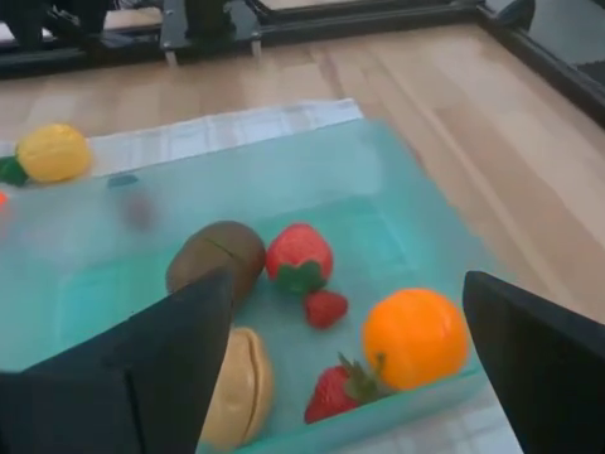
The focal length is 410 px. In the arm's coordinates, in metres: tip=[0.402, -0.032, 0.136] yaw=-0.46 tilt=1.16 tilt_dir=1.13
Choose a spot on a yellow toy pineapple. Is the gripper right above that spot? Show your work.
Yellow toy pineapple: at (51, 159)
Going straight down, the gripper lands at: (348, 415)
Offset right in the picture ~ -0.229 m
Offset up in the picture ~ 0.208 m
Picture right, in the arm's axes = (cos(yaw), sin(yaw)) = (cos(-0.46), sin(-0.46)) = (0.896, -0.444)
Picture up, in the arm's axes = (-sin(yaw), cos(yaw)) = (0.444, 0.896)
Move = offset right * picture right + offset up * picture up = -0.229 * (0.896, -0.444) + 0.208 * (0.444, 0.896) = (-0.113, 0.288) m
Goal = tip + move = (0.402, -0.032) + (-0.113, 0.288) = (0.289, 0.256) m
Distance to move = sqrt((-0.113)**2 + 0.288**2) = 0.309 m
Lined up (within 0.02 m)? 0.309 >= 0.02, so no
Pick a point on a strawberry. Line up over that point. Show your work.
Strawberry: at (324, 303)
Going straight down, the gripper lands at: (348, 415)
Offset right in the picture ~ -0.010 m
Offset up in the picture ~ 0.081 m
Picture right, in the arm's axes = (cos(yaw), sin(yaw)) = (cos(-0.46), sin(-0.46)) = (0.896, -0.444)
Picture up, in the arm's axes = (-sin(yaw), cos(yaw)) = (0.444, 0.896)
Move = offset right * picture right + offset up * picture up = -0.010 * (0.896, -0.444) + 0.081 * (0.444, 0.896) = (0.027, 0.077) m
Goal = tip + move = (0.402, -0.032) + (0.027, 0.077) = (0.429, 0.045) m
Distance to move = sqrt(0.027**2 + 0.077**2) = 0.082 m
Lined up before moving (within 0.02 m)? 0.082 >= 0.02, so no
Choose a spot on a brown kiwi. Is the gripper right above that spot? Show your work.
Brown kiwi: at (227, 245)
Going straight down, the gripper lands at: (348, 415)
Offset right in the picture ~ -0.067 m
Offset up in the picture ~ 0.104 m
Picture right, in the arm's axes = (cos(yaw), sin(yaw)) = (cos(-0.46), sin(-0.46)) = (0.896, -0.444)
Picture up, in the arm's axes = (-sin(yaw), cos(yaw)) = (0.444, 0.896)
Move = offset right * picture right + offset up * picture up = -0.067 * (0.896, -0.444) + 0.104 * (0.444, 0.896) = (-0.014, 0.123) m
Goal = tip + move = (0.402, -0.032) + (-0.014, 0.123) = (0.388, 0.091) m
Distance to move = sqrt((-0.014)**2 + 0.123**2) = 0.124 m
Lined up (within 0.02 m)? 0.124 >= 0.02, so no
